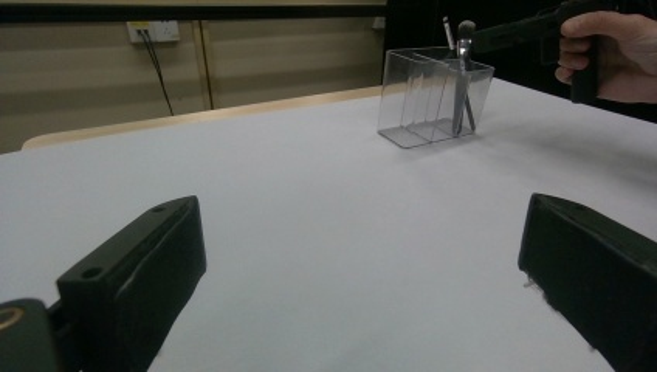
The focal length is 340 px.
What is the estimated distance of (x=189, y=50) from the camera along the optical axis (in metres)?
1.364

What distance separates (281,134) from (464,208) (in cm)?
23.0

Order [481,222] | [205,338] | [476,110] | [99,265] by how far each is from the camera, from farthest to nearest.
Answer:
[476,110] > [481,222] > [205,338] > [99,265]

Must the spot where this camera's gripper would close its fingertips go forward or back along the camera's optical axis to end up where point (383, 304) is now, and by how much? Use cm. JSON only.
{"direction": "forward", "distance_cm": 9.6}

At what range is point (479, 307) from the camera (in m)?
0.211

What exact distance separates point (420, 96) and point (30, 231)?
365mm

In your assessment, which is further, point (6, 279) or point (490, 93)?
point (490, 93)

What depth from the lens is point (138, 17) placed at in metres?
0.909

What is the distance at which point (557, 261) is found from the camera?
0.270 ft

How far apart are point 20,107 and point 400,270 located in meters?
1.470

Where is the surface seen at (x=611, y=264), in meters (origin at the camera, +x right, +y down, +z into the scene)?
(0.058, 0.016, 0.068)

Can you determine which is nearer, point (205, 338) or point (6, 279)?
point (205, 338)

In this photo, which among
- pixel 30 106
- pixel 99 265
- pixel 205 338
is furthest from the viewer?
pixel 30 106

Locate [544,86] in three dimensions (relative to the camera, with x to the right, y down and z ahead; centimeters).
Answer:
(63.1, -29.5, 97.7)

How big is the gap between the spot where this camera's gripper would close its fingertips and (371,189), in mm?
209

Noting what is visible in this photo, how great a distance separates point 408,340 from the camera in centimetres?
19.0

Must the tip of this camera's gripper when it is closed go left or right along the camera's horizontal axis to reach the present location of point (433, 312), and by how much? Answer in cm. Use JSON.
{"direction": "right", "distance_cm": 5.5}

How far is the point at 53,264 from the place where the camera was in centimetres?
22.4

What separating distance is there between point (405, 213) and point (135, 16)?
38.52 inches

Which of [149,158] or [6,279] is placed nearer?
[6,279]

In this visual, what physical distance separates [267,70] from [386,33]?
0.567m

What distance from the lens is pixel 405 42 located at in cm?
139.8

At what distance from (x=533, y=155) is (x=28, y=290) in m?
0.480

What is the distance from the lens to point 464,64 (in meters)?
0.421

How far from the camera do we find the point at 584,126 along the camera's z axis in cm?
48.4

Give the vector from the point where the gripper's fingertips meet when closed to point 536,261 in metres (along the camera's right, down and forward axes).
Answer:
(0.046, 0.012, -0.024)

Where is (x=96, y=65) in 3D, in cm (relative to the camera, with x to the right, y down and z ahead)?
(-83.9, -43.7, 120.5)
